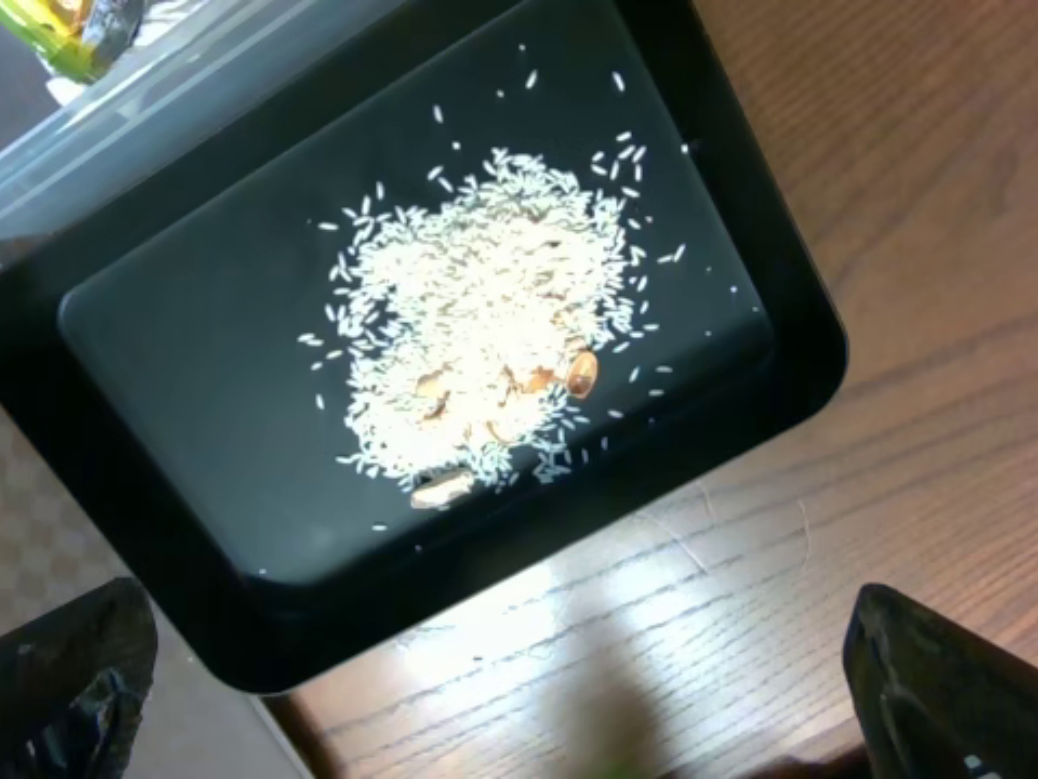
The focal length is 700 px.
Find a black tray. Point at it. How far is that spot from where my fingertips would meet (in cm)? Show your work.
Where the fingertips would meet: at (489, 644), depth ≈ 9.5 cm
Black tray: at (139, 358), depth ≈ 28.1 cm
Forward = object depth - fingertip depth = 28.1 - 9.5 = 18.6 cm
Right of the fingertips ≈ -14.1 cm
Down from the fingertips ≈ -4.6 cm
Straight-line distance = √(forward² + right² + down²) = √(18.6² + (-14.1)² + (-4.6)²) = 23.8 cm
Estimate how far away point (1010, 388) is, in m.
0.288
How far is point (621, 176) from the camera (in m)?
0.265
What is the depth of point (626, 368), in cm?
28.3
